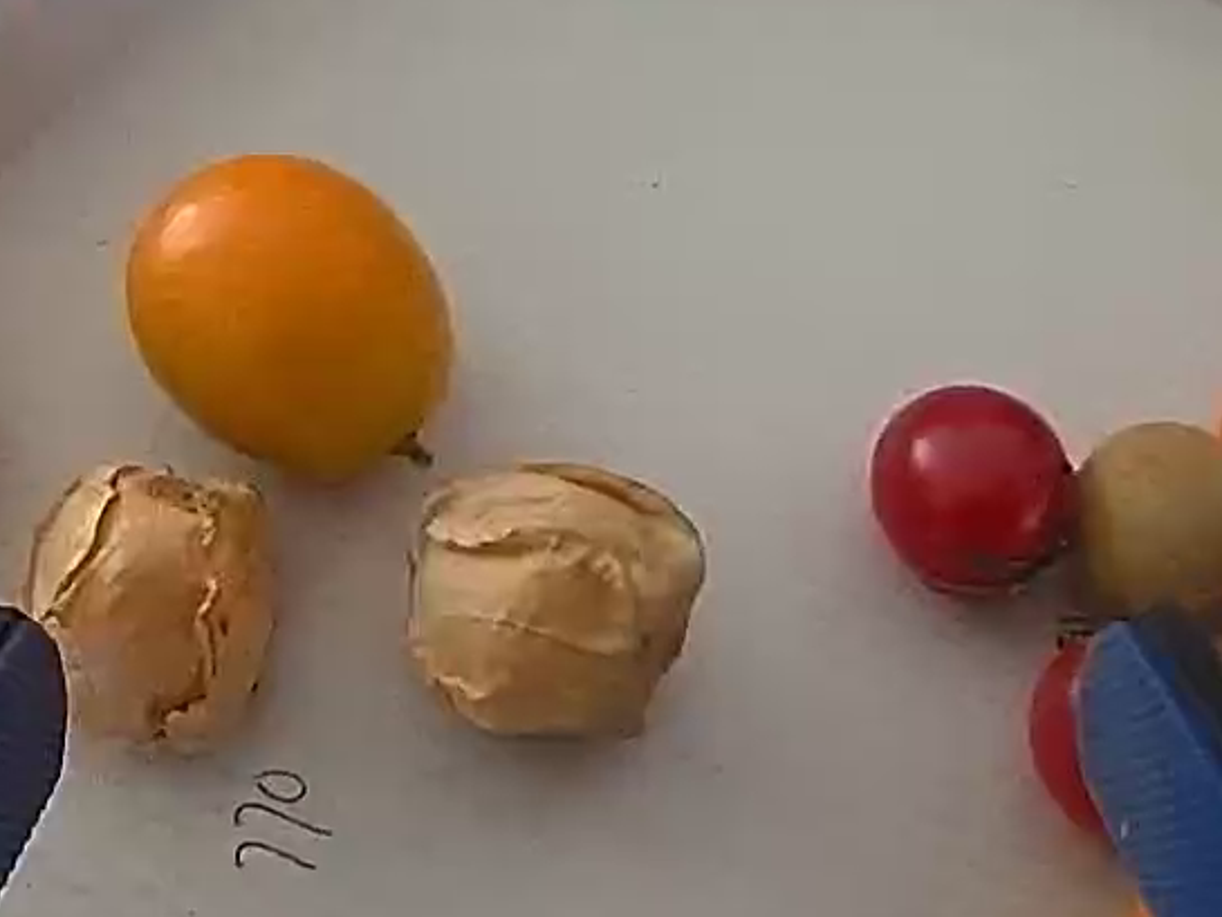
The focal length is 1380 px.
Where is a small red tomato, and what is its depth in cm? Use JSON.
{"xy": [967, 476], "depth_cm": 14.4}
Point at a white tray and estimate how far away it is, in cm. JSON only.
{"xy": [794, 41], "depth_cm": 21.2}
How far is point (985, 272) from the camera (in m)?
0.189
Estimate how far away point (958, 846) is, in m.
0.138
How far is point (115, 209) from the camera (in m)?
0.177
